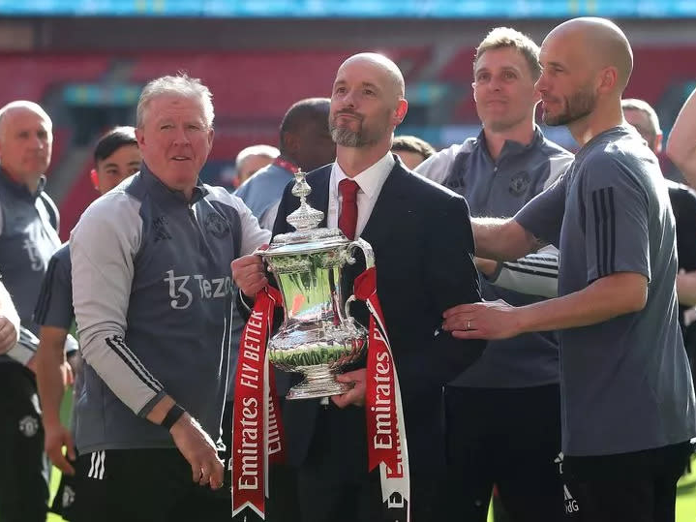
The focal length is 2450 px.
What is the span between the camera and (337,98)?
22.0 feet

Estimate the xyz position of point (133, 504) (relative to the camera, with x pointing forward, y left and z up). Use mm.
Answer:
(7237, 634, -717)

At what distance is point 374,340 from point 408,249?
0.43 meters

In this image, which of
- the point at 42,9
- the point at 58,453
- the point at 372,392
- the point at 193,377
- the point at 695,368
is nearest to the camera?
the point at 372,392

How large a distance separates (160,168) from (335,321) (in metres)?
1.34

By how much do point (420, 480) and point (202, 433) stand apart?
67 centimetres

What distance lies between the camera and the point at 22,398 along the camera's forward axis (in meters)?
10.9

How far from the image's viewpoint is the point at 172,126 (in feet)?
24.5

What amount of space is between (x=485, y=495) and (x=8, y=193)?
384 centimetres

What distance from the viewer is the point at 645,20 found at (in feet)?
159

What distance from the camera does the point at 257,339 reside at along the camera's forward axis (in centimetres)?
656

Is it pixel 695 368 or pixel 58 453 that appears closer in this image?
pixel 58 453

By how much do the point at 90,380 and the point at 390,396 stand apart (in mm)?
1458

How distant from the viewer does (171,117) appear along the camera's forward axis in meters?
7.44

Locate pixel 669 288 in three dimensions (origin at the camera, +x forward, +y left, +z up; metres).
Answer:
(6.70, -0.88, -0.07)

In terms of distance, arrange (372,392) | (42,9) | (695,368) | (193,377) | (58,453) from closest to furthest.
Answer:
(372,392), (193,377), (58,453), (695,368), (42,9)

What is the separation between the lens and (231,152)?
47684mm

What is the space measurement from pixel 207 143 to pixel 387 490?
1741 mm

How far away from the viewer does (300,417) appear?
6.67m

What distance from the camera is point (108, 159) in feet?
33.7

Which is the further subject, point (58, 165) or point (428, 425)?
point (58, 165)

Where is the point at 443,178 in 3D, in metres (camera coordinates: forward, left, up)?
(9.04, -0.35, 0.30)
